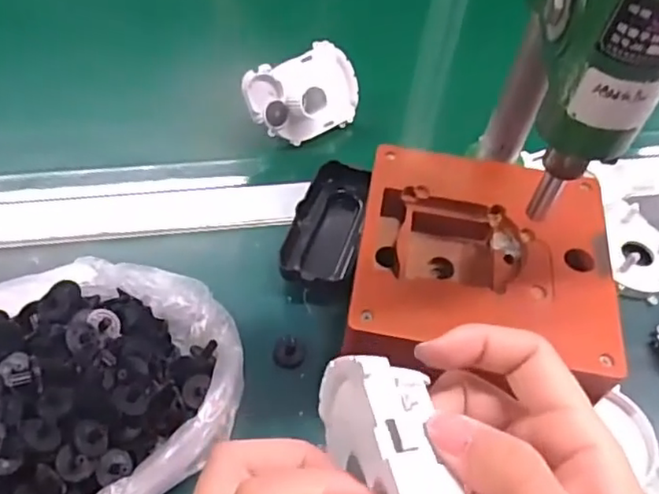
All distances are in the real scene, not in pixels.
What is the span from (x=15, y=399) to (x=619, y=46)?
1.075ft

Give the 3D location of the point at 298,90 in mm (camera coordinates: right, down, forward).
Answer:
(-26, -128, 509)

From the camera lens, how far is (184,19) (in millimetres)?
1976

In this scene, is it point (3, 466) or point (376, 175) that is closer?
point (3, 466)

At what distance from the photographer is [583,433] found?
199 millimetres

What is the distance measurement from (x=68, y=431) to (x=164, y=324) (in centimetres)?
9.6

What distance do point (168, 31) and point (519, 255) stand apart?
187.7 cm

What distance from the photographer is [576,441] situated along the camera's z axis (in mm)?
198

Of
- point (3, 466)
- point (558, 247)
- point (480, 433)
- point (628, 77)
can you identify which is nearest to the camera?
point (480, 433)

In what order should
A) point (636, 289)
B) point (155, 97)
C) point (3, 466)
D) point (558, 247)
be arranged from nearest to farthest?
1. point (3, 466)
2. point (558, 247)
3. point (636, 289)
4. point (155, 97)

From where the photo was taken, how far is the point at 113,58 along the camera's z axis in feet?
6.403

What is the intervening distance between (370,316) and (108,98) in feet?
6.194

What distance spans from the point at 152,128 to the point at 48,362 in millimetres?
1895

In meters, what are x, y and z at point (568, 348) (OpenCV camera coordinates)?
(0.131, 0.056, 0.351)

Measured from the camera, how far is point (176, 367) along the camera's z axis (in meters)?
0.363

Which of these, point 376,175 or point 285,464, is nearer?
point 285,464

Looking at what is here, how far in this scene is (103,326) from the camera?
0.359 m

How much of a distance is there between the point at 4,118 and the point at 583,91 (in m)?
1.810

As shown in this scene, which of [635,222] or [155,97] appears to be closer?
[635,222]

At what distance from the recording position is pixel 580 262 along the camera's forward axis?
38.6 cm

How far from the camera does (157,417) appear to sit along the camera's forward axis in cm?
33.9

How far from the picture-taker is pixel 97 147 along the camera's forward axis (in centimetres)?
202.5

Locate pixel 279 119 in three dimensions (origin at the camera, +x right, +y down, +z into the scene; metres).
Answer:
(-0.041, -0.104, 0.507)
